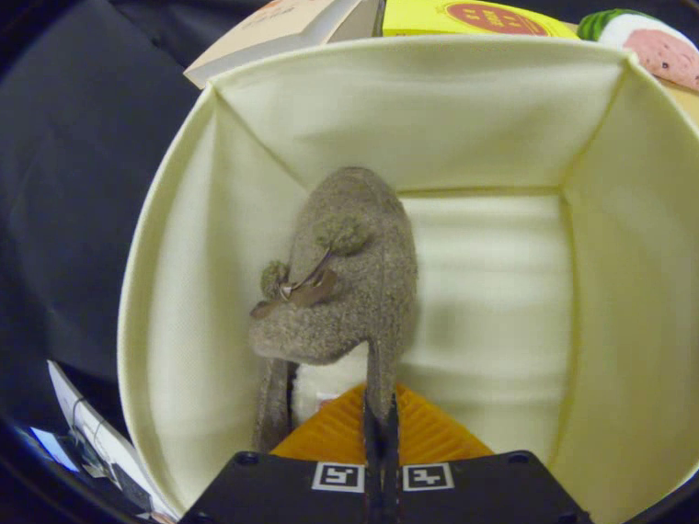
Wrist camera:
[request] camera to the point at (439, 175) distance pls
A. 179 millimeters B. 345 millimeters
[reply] A
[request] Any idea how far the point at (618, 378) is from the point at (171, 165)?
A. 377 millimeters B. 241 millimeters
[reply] B
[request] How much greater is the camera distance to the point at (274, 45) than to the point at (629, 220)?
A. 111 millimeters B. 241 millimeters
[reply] A
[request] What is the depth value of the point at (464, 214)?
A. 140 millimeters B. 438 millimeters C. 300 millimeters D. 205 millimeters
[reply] D
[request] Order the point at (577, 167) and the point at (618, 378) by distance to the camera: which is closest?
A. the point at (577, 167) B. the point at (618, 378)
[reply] B
